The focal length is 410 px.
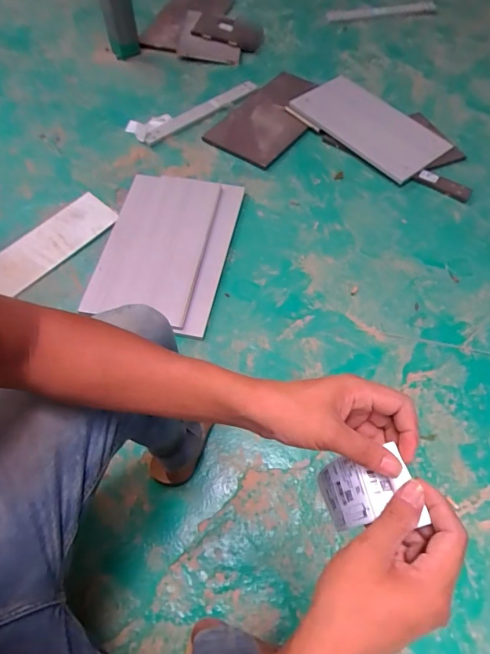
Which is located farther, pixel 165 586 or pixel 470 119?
pixel 470 119

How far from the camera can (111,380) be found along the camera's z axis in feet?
1.33

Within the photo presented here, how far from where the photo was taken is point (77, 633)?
1.318ft

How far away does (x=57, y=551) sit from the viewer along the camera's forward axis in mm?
439

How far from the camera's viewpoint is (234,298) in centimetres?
120.0

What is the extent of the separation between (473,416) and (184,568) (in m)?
0.78

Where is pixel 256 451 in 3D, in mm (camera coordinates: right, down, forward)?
(27, 298, 974)

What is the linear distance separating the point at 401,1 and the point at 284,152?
136.7cm

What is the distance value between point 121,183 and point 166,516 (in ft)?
3.78

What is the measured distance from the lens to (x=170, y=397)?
0.41 meters

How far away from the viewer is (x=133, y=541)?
0.87 metres

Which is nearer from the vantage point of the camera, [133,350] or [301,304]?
[133,350]

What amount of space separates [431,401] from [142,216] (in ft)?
3.45

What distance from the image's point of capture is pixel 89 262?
1.26 metres

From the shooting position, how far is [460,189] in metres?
1.39

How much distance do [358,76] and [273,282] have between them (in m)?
1.25

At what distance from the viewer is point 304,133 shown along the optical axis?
1.59 metres

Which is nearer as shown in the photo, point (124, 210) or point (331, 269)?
point (331, 269)

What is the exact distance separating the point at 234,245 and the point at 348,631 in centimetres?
111.7

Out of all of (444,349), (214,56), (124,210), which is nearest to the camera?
(444,349)

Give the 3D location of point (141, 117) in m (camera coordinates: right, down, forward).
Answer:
(-0.437, -0.881, 1.725)

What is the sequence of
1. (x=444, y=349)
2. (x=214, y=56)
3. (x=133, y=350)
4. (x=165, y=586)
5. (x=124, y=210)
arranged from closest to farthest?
(x=133, y=350) < (x=165, y=586) < (x=444, y=349) < (x=124, y=210) < (x=214, y=56)

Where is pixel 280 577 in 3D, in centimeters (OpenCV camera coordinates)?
(7.5, 52.9, 85.1)
